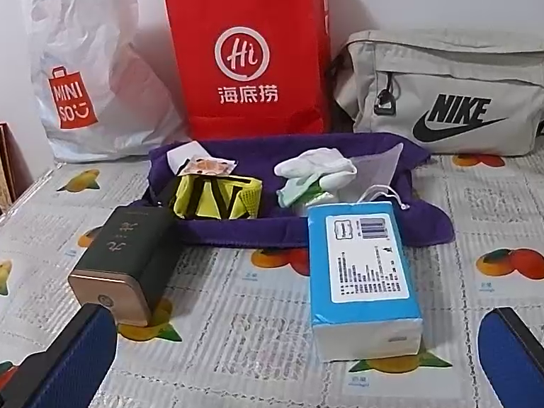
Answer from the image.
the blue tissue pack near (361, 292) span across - 8.6 cm
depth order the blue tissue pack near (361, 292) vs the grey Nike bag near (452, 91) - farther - the grey Nike bag
